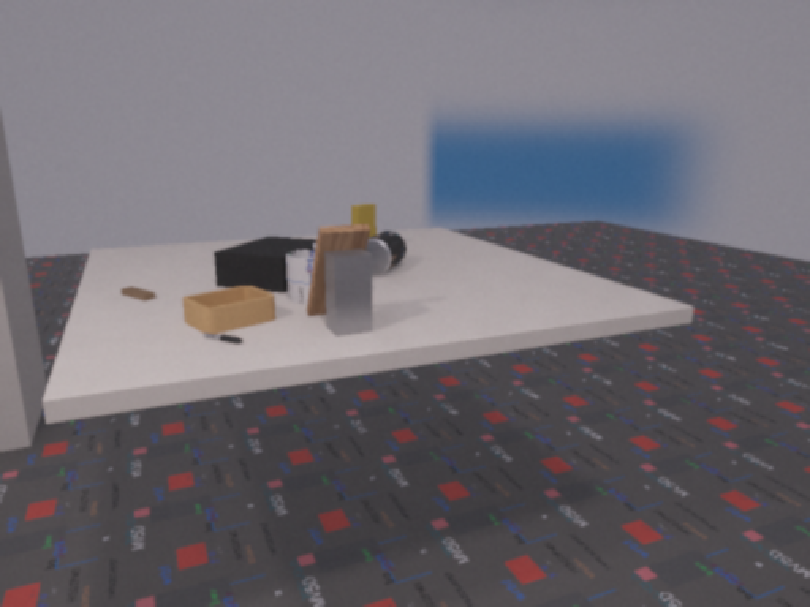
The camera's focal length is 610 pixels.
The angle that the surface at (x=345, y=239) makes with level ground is 62°.
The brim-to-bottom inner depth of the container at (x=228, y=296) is 2.9 cm.
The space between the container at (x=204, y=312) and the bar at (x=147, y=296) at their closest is 14.8 cm.
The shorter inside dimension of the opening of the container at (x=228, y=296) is 7.4 cm.
